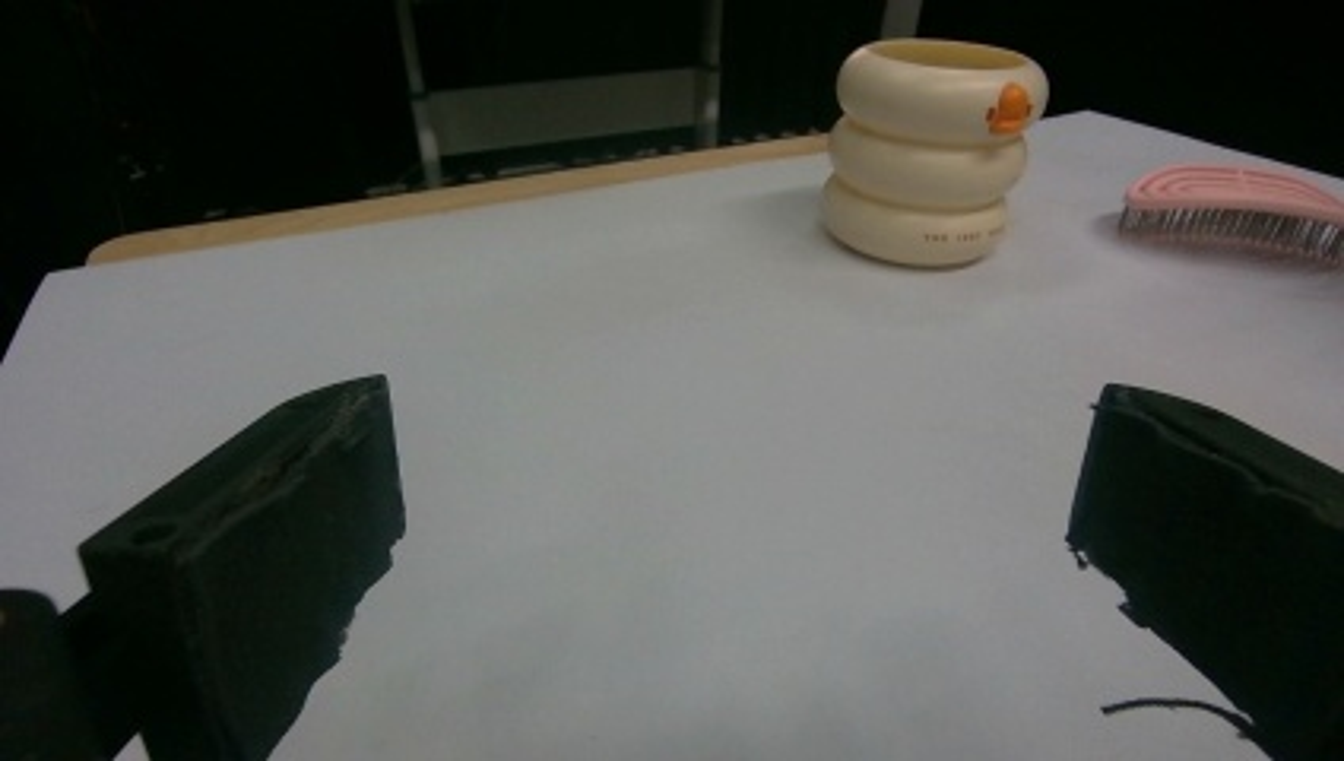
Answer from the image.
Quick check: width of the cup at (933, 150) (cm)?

10.0

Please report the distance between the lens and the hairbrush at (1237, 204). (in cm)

37.6

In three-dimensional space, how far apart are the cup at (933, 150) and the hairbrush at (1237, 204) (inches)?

7.5

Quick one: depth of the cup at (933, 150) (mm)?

332

